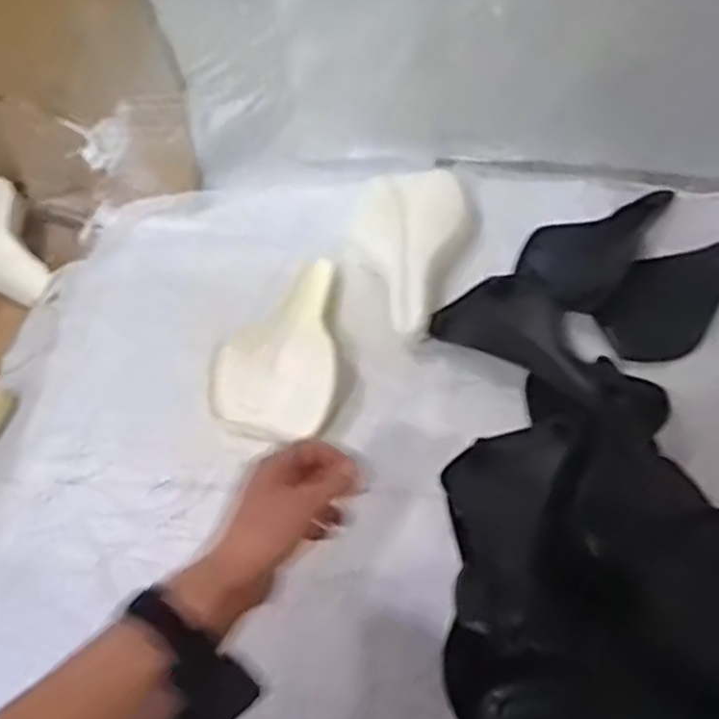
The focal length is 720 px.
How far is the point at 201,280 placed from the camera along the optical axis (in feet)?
2.726

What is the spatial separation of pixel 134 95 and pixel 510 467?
0.632 meters

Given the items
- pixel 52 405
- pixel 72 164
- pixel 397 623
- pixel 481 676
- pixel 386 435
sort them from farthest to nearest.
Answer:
pixel 72 164 → pixel 52 405 → pixel 386 435 → pixel 397 623 → pixel 481 676

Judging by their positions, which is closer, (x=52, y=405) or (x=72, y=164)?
(x=52, y=405)

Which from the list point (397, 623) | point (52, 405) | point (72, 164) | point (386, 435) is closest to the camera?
point (397, 623)

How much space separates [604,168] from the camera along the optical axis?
0.847m

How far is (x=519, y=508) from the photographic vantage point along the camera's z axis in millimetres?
574

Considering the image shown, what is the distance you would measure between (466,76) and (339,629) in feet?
1.903

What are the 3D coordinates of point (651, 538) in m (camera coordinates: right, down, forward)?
(0.217, 0.134, 0.548)

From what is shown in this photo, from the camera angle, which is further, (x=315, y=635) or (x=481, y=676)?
(x=315, y=635)

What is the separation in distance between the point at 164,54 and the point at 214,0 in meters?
0.108

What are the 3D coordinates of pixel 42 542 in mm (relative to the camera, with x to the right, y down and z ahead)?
(-310, 179, 683)

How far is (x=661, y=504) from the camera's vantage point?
1.894 feet

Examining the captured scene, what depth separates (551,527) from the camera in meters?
0.547

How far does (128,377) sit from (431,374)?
1.077ft

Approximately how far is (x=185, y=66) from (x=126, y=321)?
0.985 ft

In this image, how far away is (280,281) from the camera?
0.814 meters

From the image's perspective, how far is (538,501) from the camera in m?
0.564

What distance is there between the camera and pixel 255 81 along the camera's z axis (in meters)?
0.821

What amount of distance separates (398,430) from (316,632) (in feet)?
0.675

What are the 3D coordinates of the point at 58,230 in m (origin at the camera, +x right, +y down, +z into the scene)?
(-0.460, -0.197, 1.078)

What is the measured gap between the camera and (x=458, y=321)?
75.7cm

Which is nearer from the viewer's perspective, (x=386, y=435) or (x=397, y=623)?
(x=397, y=623)
